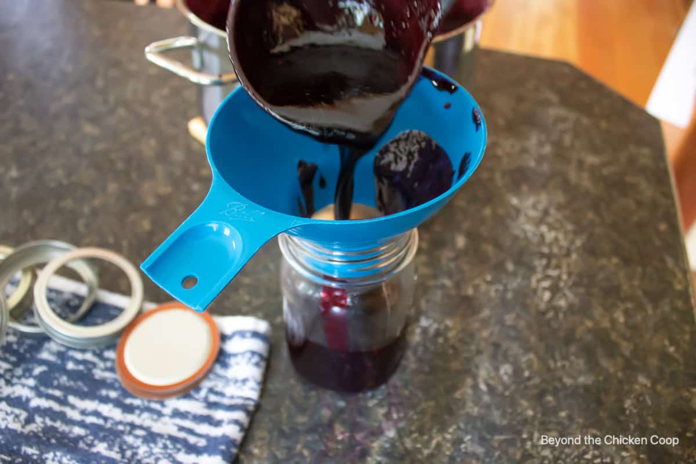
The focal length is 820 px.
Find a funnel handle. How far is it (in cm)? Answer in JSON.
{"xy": [213, 246], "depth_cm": 38.1}
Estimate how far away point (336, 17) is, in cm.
45.7
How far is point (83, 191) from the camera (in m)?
0.612
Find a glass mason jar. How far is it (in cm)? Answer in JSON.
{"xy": [348, 310], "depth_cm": 48.4}
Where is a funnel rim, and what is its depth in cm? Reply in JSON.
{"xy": [355, 223], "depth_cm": 38.1}
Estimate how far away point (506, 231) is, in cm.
59.9
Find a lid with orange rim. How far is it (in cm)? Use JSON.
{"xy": [167, 351], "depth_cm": 50.3}
